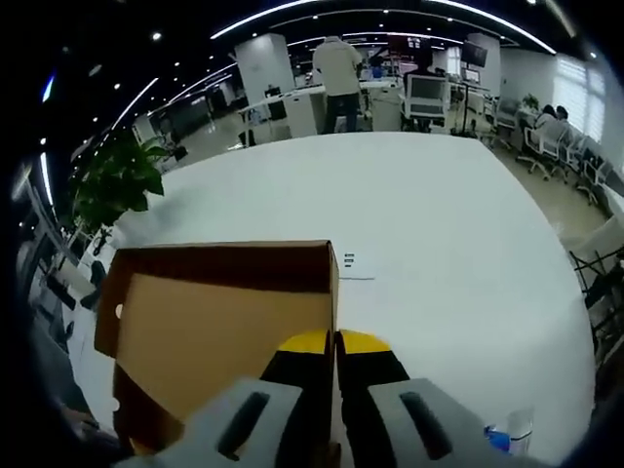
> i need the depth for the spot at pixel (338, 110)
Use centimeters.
212.9 cm, roughly.
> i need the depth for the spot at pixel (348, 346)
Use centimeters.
9.1 cm, roughly.
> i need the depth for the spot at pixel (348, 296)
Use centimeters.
27.1 cm, roughly.
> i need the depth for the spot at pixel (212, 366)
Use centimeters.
12.5 cm, roughly.
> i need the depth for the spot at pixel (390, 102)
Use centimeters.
211.8 cm, roughly.
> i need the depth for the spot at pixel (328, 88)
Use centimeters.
181.3 cm, roughly.
